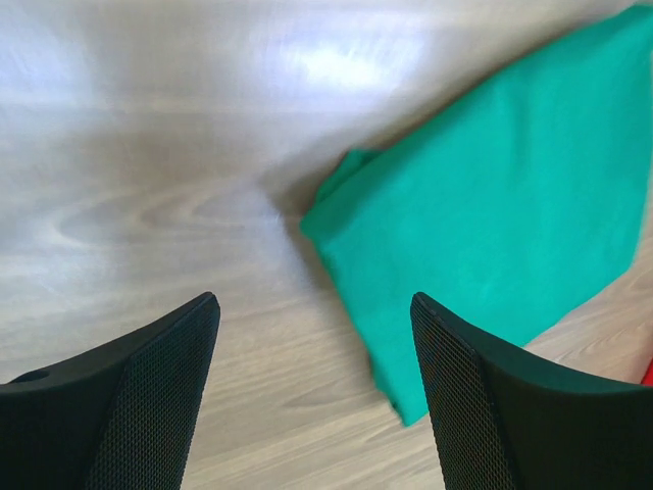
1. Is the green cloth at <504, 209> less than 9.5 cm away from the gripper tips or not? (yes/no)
No
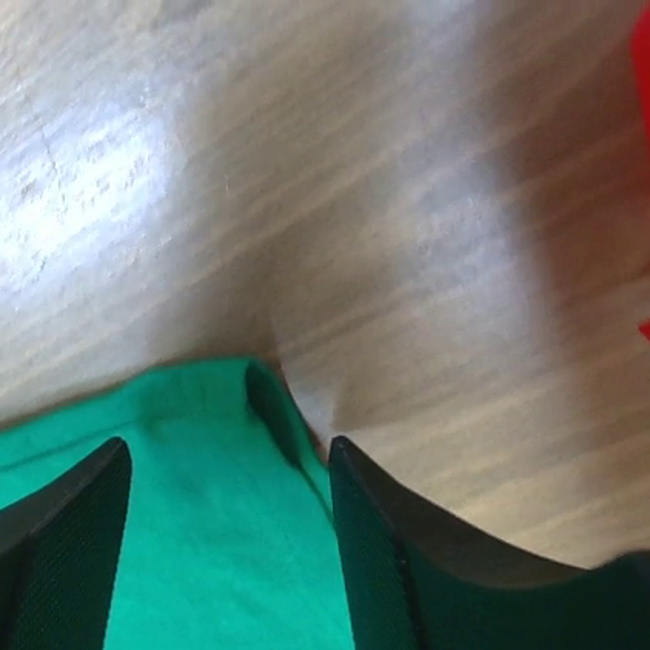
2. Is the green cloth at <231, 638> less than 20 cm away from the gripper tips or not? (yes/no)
Yes
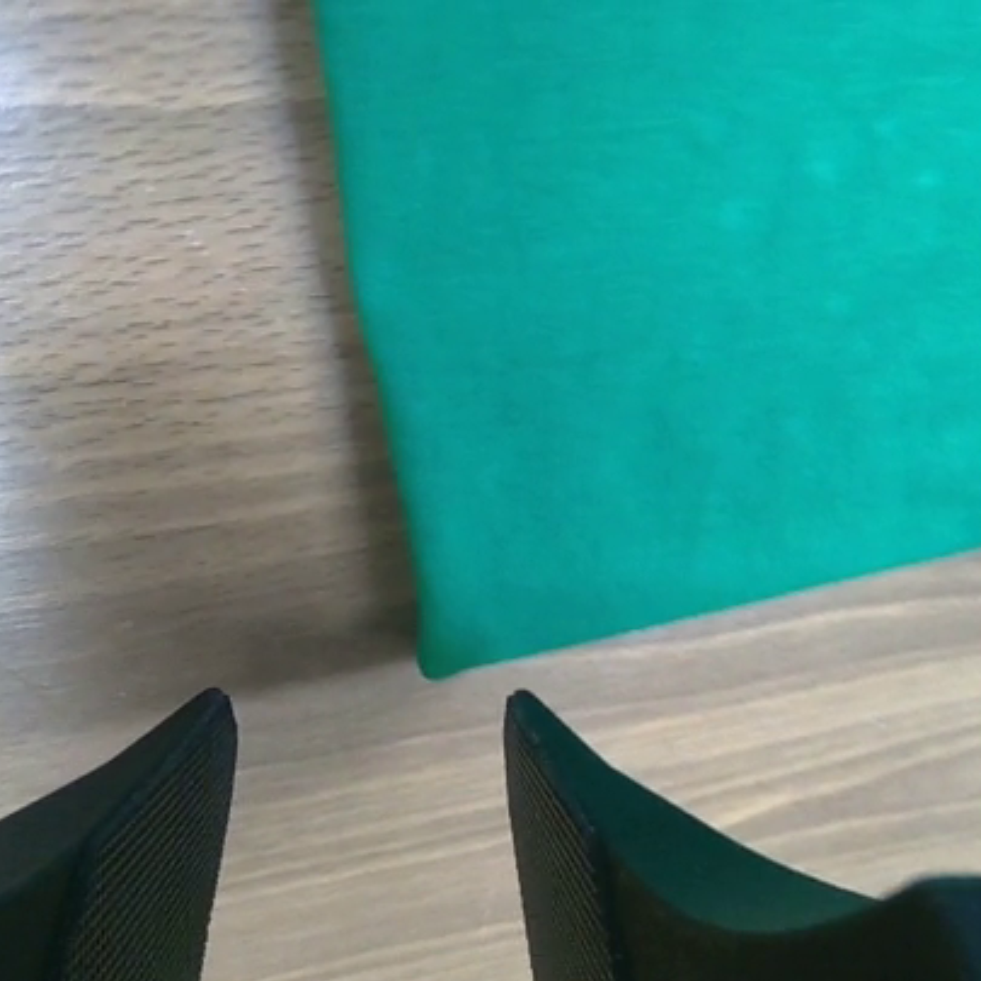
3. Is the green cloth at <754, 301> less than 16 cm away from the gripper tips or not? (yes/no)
Yes
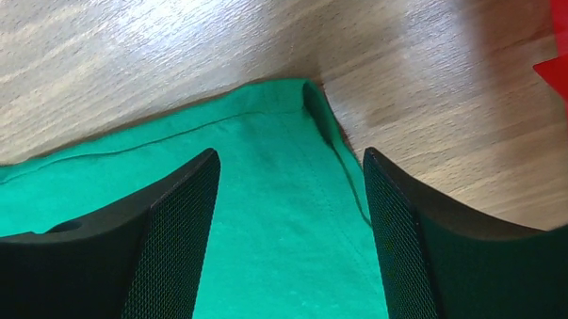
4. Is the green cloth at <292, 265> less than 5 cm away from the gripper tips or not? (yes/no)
No
